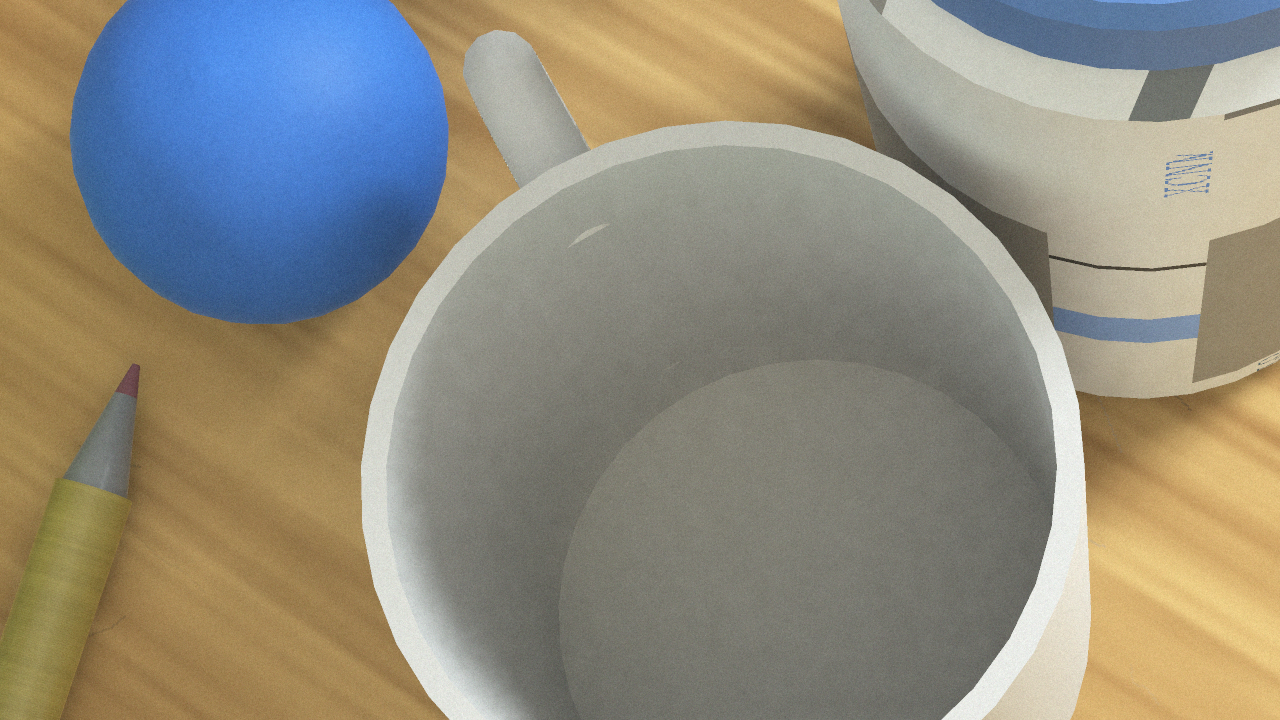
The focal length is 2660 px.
Along the camera's depth axis, how much farther is the point at [1251, 635] than the point at [750, 144] in centimeters? Format: JSON Answer: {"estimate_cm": 7.9}
How far off is the mug at [725, 439] from whoever took this picture in centimeters? Format: JSON Answer: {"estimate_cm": 40.4}
Estimate the camera's range to the ball at [259, 150]. Use centimeters. Format: JSON Answer: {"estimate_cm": 37.5}
how far is the mug at [725, 439] from the ball at [259, 150] in real life
Use centimeters. Format: JSON Answer: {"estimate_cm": 8.4}
Depth to the point at [602, 110], please. Use centimeters. Format: JSON Answer: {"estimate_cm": 42.5}
For this image, is the point at [52, 238] less than 94 cm away from the camera? Format: JSON Answer: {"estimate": true}
Quick one: depth of the point at [831, 546] in centimeters? Format: JSON Answer: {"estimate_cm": 39.7}
From where this photo was taken, how far away is the point at [340, 402] in centimeters? Format: JSON Answer: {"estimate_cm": 42.0}
